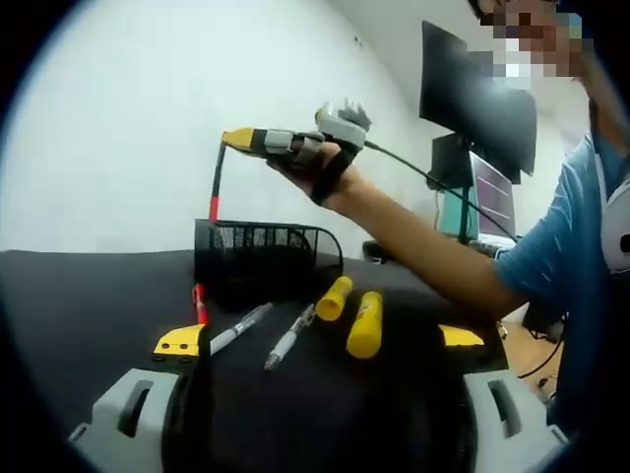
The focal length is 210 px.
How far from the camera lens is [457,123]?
430mm

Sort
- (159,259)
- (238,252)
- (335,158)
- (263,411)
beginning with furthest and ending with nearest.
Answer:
(159,259), (238,252), (335,158), (263,411)

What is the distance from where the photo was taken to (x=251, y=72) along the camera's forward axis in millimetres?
557

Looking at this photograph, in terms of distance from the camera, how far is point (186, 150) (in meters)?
0.464

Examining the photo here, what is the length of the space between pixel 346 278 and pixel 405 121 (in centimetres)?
205.3

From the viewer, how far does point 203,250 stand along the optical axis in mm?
269

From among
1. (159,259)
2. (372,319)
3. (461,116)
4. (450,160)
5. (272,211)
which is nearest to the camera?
(372,319)

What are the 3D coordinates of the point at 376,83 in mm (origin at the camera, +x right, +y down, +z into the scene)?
(444, -1200, 1269)

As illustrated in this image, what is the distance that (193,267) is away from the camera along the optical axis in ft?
1.193

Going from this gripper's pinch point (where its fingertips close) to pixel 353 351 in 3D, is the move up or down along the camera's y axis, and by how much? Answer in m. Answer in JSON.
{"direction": "down", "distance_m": 0.049}

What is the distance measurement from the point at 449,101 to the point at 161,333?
73.6cm

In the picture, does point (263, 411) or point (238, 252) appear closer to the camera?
point (263, 411)

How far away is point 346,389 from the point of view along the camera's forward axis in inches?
4.64

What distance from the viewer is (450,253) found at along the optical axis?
21.7cm

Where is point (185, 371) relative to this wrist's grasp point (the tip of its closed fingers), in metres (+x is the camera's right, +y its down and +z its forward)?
(-0.053, 0.006, -0.065)

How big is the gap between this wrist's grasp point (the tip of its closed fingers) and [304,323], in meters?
0.097

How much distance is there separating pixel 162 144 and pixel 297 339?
22.67 inches

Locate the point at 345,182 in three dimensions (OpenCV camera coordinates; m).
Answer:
(0.032, -0.068, 0.258)

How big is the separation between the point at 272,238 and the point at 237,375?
0.763 feet

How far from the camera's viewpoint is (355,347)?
0.159 meters

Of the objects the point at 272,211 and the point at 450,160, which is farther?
the point at 450,160

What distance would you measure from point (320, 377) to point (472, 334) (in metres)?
0.109

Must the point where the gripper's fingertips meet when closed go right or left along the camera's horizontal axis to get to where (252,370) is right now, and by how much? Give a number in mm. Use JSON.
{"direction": "left", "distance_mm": 48}

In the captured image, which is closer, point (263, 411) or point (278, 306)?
point (263, 411)

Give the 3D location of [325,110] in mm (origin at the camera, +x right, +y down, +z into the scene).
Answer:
(7, -169, 244)

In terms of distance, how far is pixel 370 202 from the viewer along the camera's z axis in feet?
0.832

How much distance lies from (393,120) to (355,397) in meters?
1.897
